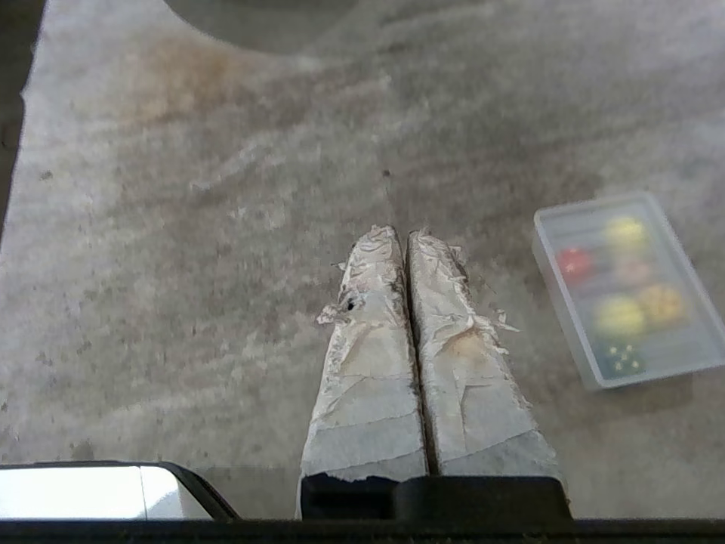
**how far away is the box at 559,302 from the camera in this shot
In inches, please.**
27.9 inches

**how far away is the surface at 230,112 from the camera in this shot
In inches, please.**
38.8 inches

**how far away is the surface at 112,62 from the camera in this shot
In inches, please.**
43.0 inches

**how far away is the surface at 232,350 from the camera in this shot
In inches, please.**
29.6 inches

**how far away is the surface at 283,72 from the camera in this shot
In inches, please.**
40.4 inches

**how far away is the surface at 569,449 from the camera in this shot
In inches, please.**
25.4 inches

